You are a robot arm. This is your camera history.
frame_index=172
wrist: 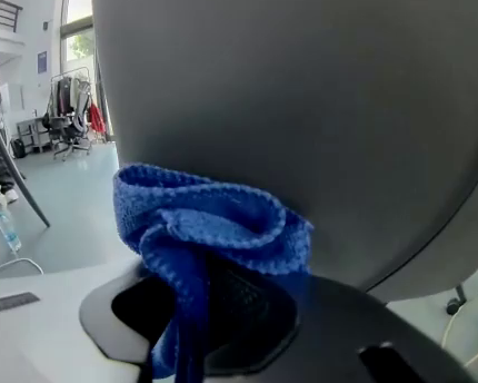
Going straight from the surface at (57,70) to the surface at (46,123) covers 1.2 meters.
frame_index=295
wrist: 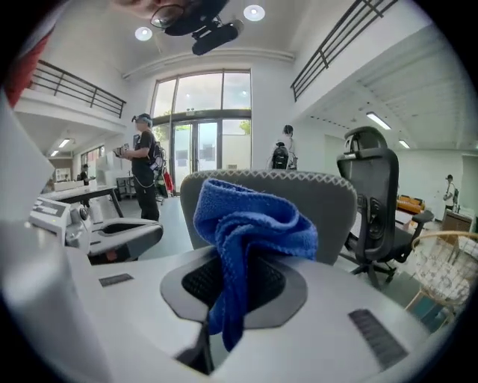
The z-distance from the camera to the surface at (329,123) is 2.9 meters.
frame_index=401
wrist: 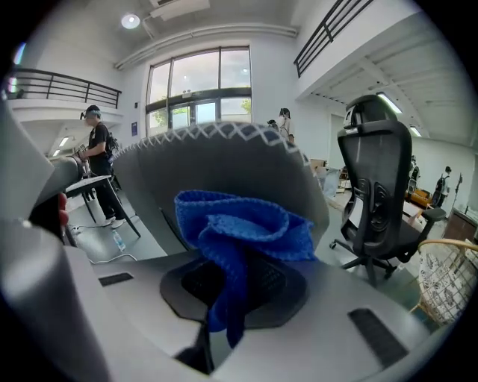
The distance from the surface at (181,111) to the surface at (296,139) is 3.6 meters.
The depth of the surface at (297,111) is 2.6 meters.
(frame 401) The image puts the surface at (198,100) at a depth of 2.8 meters.
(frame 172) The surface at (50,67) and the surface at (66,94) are 0.9 meters apart.
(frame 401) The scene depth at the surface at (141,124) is 2.8 meters.
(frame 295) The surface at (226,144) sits 3.4 meters from the camera.
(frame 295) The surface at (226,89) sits 3.0 meters from the camera.
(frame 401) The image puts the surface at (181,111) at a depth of 2.9 meters.
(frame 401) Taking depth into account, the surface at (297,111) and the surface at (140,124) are 4.9 meters apart.
